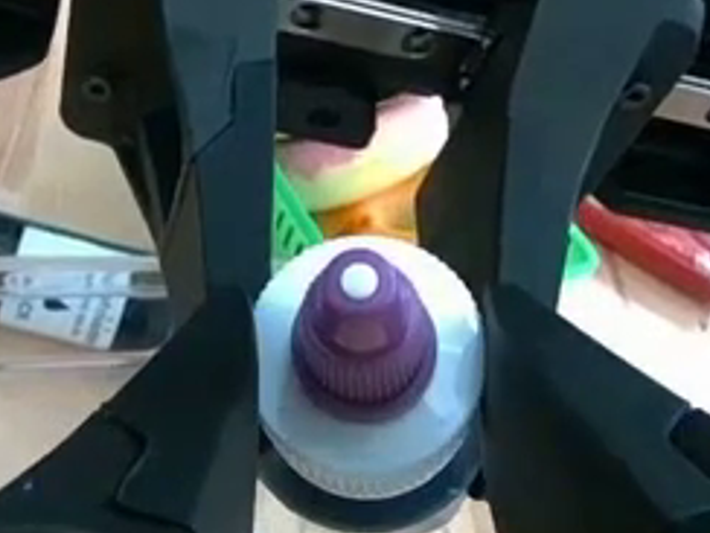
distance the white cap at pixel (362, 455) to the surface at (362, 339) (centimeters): 1.3
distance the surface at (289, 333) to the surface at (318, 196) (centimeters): 23.9
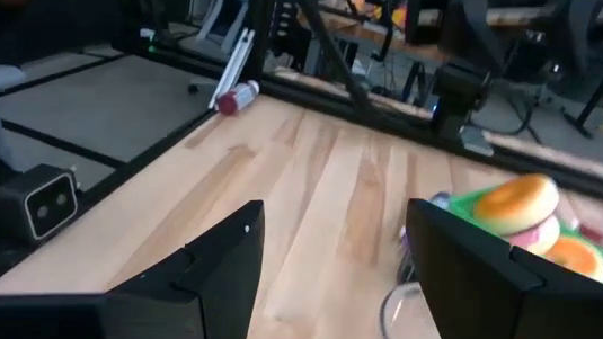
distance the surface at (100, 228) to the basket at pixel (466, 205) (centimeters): 36.6
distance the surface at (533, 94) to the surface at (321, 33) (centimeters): 460.2
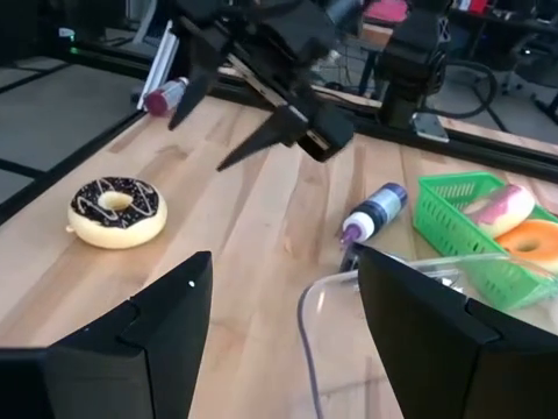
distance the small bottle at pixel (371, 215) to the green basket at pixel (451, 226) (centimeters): 7.5
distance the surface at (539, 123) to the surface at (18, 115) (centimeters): 400.8
